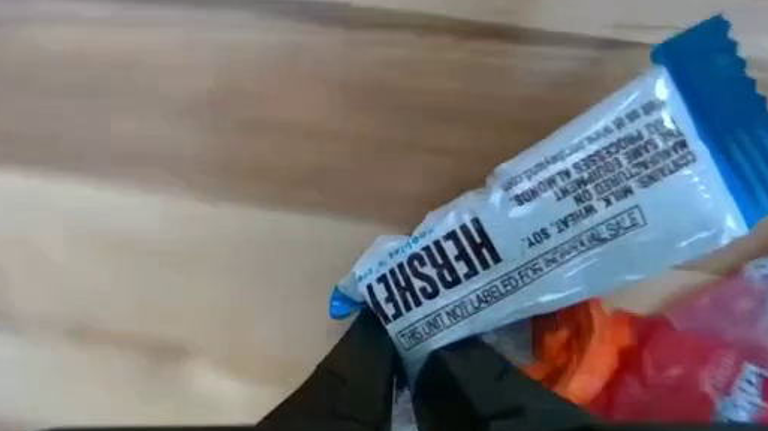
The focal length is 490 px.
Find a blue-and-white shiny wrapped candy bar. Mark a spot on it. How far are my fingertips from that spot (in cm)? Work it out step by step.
Where the fingertips would meet: pixel (407, 323), depth ≈ 10.9 cm
Blue-and-white shiny wrapped candy bar: pixel (575, 219), depth ≈ 7.9 cm
Forward = object depth - fingertip depth = 7.9 - 10.9 = -3.0 cm
Right of the fingertips ≈ 2.5 cm
Down from the fingertips ≈ -2.2 cm
Straight-line distance = √(forward² + right² + down²) = √((-3.0)² + 2.5² + (-2.2)²) = 4.5 cm
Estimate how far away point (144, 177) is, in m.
0.110
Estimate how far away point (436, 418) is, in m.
0.081
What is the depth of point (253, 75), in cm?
9.7
